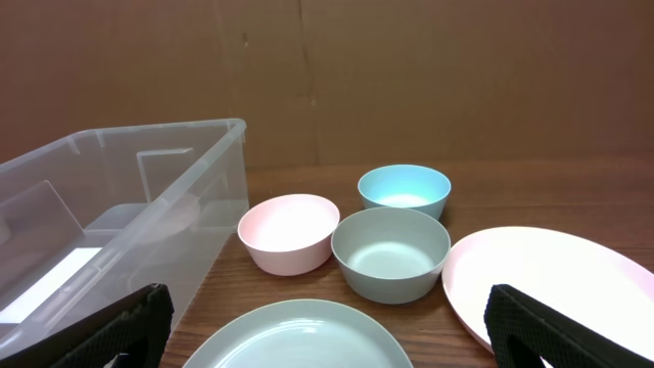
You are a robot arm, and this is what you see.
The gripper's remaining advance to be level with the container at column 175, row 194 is 18.8cm.
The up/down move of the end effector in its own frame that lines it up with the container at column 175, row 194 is 6.0cm down.
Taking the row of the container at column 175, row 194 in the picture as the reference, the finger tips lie below it.
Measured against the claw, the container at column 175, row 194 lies left.
